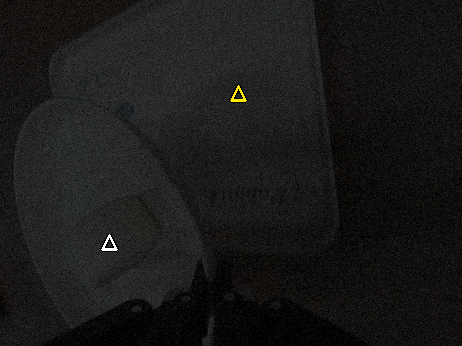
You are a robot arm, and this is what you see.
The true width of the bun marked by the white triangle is 4.6 centimetres.
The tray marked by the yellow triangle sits 22.1 centimetres from the camera.
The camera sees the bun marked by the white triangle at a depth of 18.2 centimetres.
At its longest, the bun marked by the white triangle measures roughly 6.5 centimetres.
